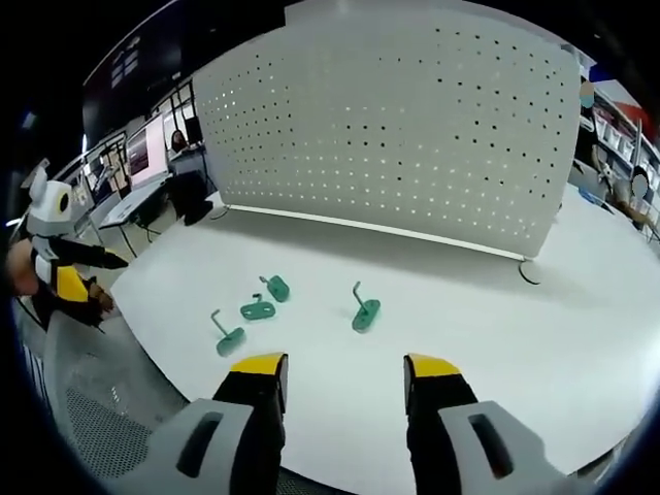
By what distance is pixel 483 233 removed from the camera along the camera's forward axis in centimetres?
30.2

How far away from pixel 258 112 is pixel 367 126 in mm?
203

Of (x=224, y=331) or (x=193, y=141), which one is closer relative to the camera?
(x=224, y=331)

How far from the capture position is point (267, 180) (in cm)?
40.7

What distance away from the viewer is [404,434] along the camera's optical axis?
0.14 meters

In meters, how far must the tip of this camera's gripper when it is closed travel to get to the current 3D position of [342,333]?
0.12

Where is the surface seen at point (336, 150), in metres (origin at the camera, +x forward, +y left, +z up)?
(0.314, 0.010, 0.162)

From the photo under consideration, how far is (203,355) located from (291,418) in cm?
13.8

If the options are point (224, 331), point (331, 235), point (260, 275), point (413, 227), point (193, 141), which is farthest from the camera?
point (193, 141)

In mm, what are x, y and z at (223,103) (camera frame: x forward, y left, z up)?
(313, 242, 303)

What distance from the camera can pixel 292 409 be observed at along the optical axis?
16.9 centimetres

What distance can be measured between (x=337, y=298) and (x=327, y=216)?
7.31 inches

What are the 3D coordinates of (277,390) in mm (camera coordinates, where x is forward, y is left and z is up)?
(70, 26, -53)

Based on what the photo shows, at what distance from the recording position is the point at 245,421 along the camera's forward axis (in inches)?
1.84

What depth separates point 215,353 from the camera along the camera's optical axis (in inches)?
8.50

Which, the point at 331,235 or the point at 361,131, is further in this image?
the point at 331,235

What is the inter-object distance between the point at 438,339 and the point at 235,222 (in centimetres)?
45.8

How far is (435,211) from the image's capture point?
31.7 cm

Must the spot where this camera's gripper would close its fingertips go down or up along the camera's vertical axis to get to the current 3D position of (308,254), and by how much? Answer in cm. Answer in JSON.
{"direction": "up", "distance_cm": 5.4}

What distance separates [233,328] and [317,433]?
0.547ft

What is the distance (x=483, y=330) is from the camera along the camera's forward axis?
0.21 metres

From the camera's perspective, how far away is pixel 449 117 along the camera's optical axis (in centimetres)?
21.9

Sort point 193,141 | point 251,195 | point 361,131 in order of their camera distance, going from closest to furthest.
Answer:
point 361,131 < point 251,195 < point 193,141

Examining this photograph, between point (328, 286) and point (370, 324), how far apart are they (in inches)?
3.24

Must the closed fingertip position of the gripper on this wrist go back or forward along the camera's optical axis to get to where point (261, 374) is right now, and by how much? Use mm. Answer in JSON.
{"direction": "back", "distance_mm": 51}

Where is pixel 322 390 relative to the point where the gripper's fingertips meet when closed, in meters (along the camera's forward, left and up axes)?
(0.059, 0.032, -0.081)
